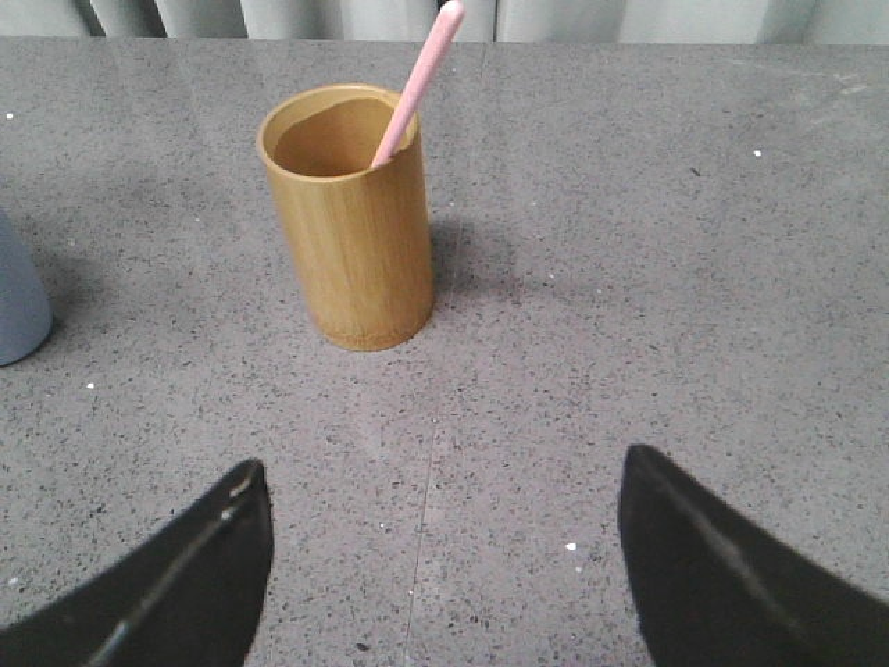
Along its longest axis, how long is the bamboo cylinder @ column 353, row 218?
14.7 centimeters
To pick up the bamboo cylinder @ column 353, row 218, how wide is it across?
7.5 centimeters
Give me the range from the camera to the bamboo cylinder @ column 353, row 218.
32.5 centimeters
